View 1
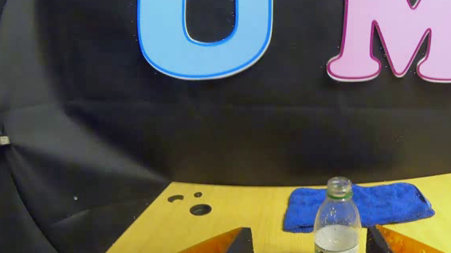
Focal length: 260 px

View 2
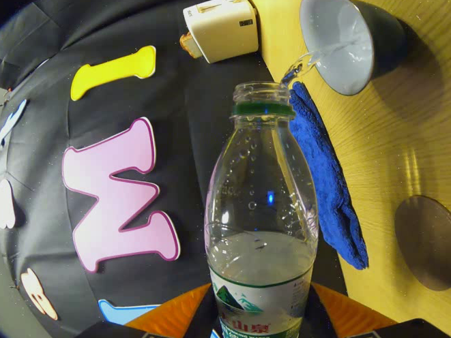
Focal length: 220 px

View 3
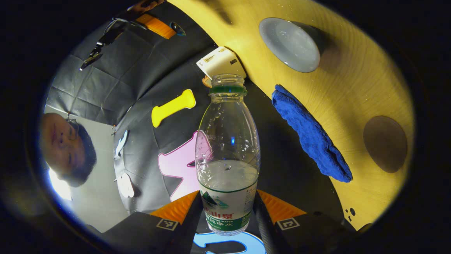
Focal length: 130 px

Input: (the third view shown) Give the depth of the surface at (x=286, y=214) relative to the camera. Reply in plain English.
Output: The camera is separated from the surface at (x=286, y=214) by 7.1 cm.
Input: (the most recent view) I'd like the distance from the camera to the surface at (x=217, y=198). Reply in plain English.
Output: The distance from the camera to the surface at (x=217, y=198) comes out to 9.1 cm.
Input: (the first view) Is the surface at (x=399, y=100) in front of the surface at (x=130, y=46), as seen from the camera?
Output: Yes.
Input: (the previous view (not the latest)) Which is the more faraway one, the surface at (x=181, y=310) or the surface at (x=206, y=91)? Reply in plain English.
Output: Looking at the surface at (x=181, y=310) and the surface at (x=206, y=91), the one further back is the surface at (x=206, y=91).
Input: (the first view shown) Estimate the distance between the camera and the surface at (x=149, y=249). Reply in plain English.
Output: The distance from the camera to the surface at (x=149, y=249) is 46.8 cm.
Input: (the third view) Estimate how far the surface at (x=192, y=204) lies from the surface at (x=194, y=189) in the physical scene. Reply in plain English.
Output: The surface at (x=194, y=189) and the surface at (x=192, y=204) are 35.1 cm apart.
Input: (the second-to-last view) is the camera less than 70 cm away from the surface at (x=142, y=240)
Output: Yes.
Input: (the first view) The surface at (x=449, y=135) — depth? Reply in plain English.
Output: The range from the camera to the surface at (x=449, y=135) is 45.2 cm.
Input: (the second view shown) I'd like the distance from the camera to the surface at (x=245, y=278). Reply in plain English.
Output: Measured from the camera, the surface at (x=245, y=278) is 9.0 cm away.
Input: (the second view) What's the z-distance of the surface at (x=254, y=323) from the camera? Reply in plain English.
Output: The distance from the camera to the surface at (x=254, y=323) comes out to 9.2 cm.
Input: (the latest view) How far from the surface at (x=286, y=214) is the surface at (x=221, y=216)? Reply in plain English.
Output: The estimated distance from the surface at (x=286, y=214) to the surface at (x=221, y=216) is 6.4 cm.
